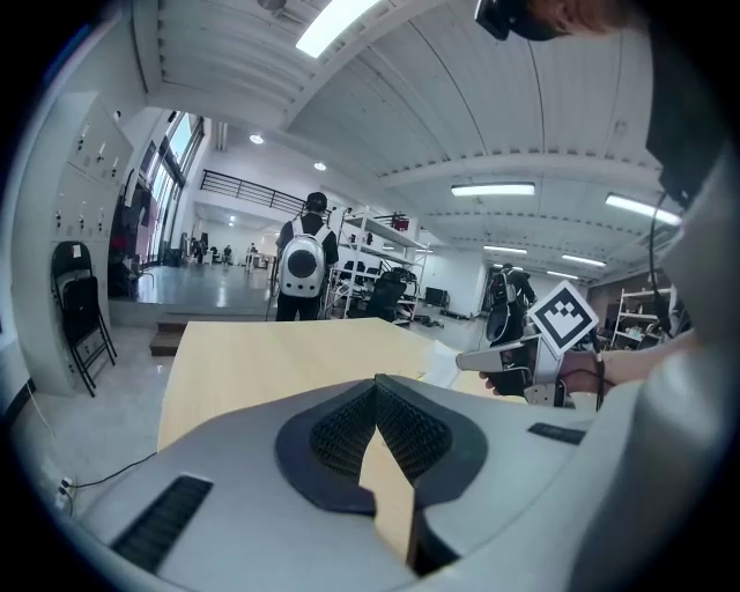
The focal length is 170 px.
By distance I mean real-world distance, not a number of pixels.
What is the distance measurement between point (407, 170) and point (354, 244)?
4.998 ft

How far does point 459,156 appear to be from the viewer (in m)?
1.83

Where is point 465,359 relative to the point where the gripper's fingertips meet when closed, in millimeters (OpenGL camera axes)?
(132, -43, -123)

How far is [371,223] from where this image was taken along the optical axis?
2.60 metres

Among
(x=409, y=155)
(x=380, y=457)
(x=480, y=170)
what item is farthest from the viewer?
(x=409, y=155)

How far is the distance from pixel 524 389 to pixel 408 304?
3767 millimetres

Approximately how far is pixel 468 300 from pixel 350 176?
4735mm

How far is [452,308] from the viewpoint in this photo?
5394 millimetres

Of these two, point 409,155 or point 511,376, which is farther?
point 409,155

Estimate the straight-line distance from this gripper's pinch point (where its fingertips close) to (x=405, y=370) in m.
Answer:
0.49

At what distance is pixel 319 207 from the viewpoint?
1.34 meters

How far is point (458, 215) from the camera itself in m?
3.69

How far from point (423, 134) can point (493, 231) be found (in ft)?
11.43

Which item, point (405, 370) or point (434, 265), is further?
point (434, 265)

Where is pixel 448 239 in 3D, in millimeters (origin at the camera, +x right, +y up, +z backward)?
(2303, 1640, -4878)

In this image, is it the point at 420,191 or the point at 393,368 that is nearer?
the point at 393,368

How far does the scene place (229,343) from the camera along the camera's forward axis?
430 mm

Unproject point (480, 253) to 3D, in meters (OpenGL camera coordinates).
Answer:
(3.269, 1.220, -4.681)

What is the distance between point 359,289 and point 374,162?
2.08 meters

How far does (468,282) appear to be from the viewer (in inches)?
197.06

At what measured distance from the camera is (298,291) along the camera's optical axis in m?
1.23

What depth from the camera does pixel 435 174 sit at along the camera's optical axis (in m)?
2.18

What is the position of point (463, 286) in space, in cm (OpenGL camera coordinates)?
(287.8, 25.8, -511.4)

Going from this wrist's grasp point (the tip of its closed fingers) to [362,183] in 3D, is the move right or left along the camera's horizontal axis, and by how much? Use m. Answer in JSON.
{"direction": "left", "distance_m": 0.164}

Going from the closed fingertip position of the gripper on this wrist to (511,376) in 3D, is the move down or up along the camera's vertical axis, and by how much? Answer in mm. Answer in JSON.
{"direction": "down", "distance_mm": 60}

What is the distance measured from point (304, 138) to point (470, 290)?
17.992 feet

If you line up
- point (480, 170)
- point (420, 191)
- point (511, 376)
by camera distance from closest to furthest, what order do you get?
1. point (511, 376)
2. point (480, 170)
3. point (420, 191)
